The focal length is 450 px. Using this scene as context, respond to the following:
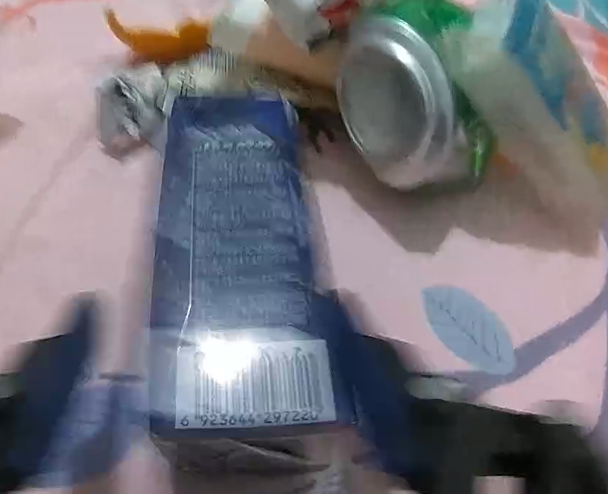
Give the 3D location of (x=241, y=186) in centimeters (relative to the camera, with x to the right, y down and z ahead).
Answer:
(-1.7, -1.7, 12.2)

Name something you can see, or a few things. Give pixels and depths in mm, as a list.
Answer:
- blue carton (233, 252): 110 mm
- dented can (400, 107): 155 mm

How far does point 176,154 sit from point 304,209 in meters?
0.04

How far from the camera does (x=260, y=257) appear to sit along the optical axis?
11.0cm

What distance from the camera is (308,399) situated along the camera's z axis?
92 mm

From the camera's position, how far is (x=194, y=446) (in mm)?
92

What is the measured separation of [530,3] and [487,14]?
0.070 feet

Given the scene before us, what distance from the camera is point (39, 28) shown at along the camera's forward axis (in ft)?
0.97

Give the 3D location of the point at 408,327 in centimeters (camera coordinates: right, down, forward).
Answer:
(3.7, 2.9, 15.5)

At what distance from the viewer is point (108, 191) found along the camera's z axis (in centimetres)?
18.2

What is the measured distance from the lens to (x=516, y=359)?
0.493 feet

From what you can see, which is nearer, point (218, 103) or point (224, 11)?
point (218, 103)

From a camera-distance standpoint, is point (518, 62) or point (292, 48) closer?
point (518, 62)

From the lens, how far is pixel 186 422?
0.281 feet

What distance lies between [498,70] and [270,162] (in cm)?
9.2

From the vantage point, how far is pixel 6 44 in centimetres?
27.5

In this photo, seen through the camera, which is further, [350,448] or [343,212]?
[343,212]

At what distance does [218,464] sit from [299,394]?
1.62 inches
